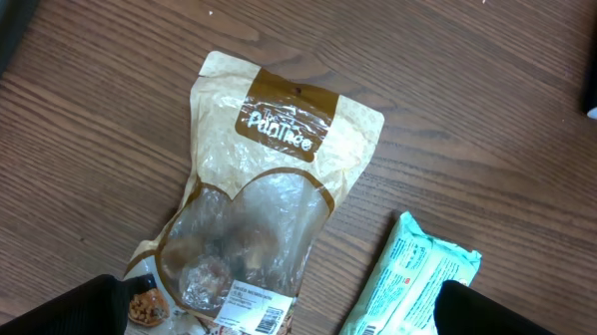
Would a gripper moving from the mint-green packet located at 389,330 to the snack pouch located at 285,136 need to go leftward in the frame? Yes
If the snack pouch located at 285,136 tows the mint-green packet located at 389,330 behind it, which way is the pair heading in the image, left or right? Left
